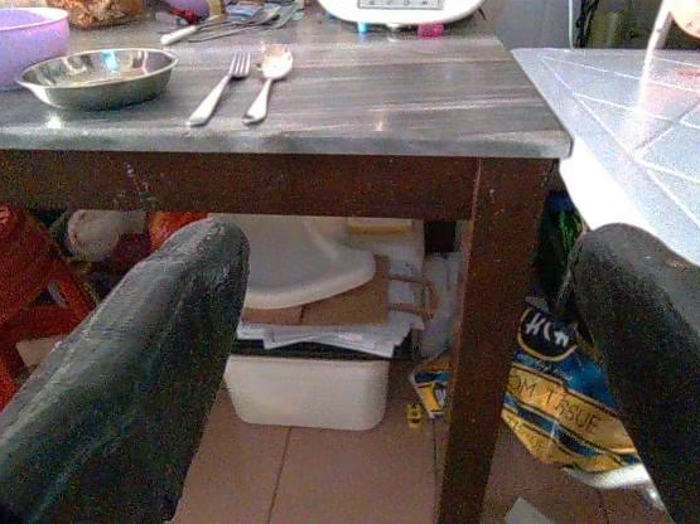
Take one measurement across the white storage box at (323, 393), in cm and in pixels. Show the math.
Real size ≈ 29.1 cm
Edge pixels: (229, 389), (386, 396)
Size in the image = √((386 - 229)² + (396 - 389)²) = 157 px
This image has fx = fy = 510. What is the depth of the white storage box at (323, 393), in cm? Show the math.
Depth = focal length · real size / size in the image = 510 · 29.1 / 157 = 94.5 cm
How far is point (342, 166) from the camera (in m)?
0.439
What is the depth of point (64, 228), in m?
1.023
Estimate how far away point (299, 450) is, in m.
0.943
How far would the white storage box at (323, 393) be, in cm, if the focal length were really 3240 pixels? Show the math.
Depth = focal length · real size / size in the image = 3240 · 29.1 / 157 = 600.5 cm
